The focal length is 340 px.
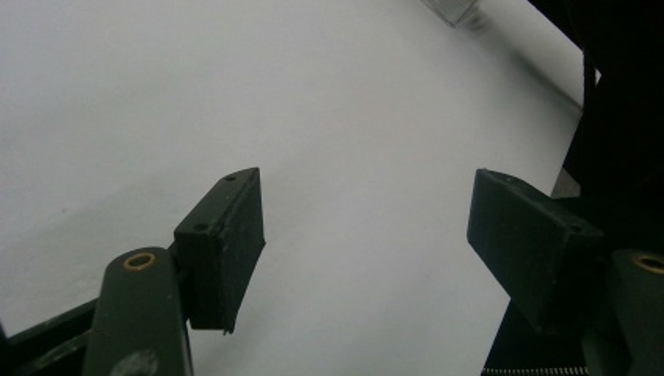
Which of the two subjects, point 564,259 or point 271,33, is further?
point 271,33

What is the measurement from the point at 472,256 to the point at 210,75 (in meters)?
0.190

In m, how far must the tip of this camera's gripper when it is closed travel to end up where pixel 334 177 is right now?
0.084

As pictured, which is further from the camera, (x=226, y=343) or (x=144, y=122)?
(x=144, y=122)

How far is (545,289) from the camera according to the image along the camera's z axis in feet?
0.247

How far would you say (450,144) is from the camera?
0.838ft

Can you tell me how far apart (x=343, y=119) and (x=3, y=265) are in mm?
174

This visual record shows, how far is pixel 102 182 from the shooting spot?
142 mm

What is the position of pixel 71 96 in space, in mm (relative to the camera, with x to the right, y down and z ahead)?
(-119, -42, 153)

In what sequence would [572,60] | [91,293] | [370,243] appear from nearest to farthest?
[91,293], [370,243], [572,60]

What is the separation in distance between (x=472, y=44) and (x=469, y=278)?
9.97 inches

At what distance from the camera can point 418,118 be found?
25.3 cm

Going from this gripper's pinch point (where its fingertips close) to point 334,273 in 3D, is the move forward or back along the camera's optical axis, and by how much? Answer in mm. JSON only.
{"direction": "forward", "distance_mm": 57}

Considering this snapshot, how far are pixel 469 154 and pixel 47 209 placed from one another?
9.97 inches

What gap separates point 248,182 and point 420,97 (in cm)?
20.8

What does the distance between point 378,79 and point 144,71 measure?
0.509 feet

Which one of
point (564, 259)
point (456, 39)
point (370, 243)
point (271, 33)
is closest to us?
point (564, 259)

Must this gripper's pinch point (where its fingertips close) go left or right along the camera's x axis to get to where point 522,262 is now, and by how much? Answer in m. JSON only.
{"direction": "right", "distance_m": 0.037}

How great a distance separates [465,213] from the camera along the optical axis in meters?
0.228

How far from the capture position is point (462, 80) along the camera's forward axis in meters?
0.305

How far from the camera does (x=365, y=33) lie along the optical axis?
0.276 meters

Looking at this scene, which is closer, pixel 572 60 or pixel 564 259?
pixel 564 259

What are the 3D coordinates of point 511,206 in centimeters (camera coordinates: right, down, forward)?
(4.7, 0.5, 8.8)

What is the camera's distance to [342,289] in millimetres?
166

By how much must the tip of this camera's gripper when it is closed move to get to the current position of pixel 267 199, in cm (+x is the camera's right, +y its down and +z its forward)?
(-4.3, 0.4, 5.9)

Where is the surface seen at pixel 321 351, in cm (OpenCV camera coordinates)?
(-0.5, 7.2, 14.9)

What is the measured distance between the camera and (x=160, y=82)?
0.578ft
